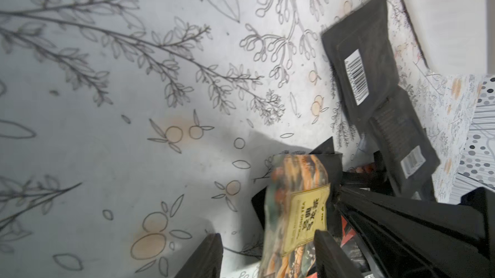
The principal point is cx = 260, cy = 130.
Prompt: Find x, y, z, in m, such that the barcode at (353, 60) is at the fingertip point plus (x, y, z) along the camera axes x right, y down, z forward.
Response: [0.064, -0.100, 0.040]

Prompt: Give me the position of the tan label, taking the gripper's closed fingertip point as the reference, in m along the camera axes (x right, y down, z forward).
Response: [0.027, 0.001, 0.023]

